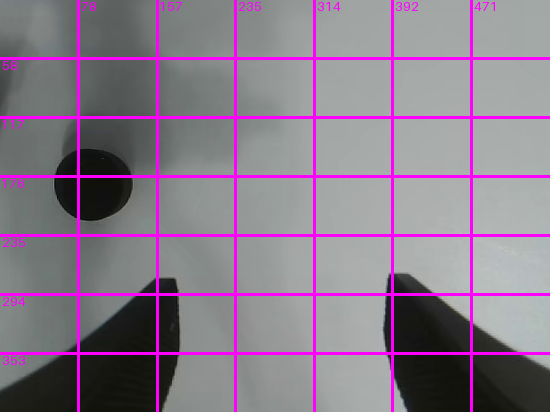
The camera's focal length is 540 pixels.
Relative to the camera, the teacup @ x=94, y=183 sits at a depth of 31.9 centimetres.
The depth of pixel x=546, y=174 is 33.5 centimetres.
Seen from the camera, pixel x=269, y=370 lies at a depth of 35.5 centimetres.
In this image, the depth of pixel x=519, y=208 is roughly 33.8 centimetres.
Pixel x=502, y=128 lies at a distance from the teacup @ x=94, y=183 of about 24.6 centimetres.
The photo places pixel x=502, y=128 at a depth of 33.4 centimetres.
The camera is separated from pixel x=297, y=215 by 34.3 centimetres.
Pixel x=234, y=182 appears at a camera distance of 34.3 centimetres.
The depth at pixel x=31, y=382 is 7.8 centimetres.
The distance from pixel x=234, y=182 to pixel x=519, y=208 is 17.6 centimetres.
